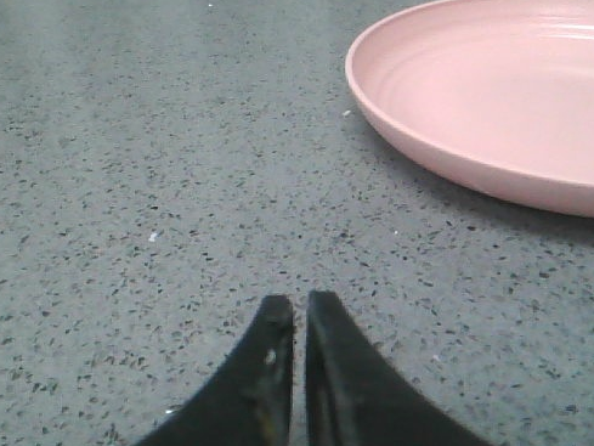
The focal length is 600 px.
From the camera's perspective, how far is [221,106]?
306 millimetres

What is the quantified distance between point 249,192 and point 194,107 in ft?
0.286

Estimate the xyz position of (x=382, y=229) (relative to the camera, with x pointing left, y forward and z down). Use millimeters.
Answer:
(-31, 218, 2)

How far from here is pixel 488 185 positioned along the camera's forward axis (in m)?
0.206

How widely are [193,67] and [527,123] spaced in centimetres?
18.9

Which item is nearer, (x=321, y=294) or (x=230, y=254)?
(x=321, y=294)

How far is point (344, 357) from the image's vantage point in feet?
0.285

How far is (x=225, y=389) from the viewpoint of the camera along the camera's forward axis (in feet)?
0.256

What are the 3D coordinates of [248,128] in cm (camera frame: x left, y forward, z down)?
(2.3, 28.5, -4.5)

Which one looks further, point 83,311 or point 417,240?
point 417,240

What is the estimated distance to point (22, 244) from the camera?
219 millimetres

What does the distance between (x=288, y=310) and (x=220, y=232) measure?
4.57 inches

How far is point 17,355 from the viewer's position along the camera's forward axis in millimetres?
177

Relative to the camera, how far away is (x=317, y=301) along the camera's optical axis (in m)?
0.109

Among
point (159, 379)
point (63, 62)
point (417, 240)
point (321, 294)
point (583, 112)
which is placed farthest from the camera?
point (63, 62)

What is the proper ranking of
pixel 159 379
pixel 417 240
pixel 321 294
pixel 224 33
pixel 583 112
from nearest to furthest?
1. pixel 321 294
2. pixel 159 379
3. pixel 417 240
4. pixel 583 112
5. pixel 224 33

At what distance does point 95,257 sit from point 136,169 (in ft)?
0.192

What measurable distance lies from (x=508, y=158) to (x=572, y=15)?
0.139 m

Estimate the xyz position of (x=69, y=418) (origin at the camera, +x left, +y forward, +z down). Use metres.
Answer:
(0.059, 0.160, 0.051)

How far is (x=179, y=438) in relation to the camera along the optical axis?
0.066 metres

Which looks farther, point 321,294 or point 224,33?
point 224,33

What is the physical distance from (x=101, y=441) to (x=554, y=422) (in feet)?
0.372

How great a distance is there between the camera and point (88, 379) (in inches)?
6.66
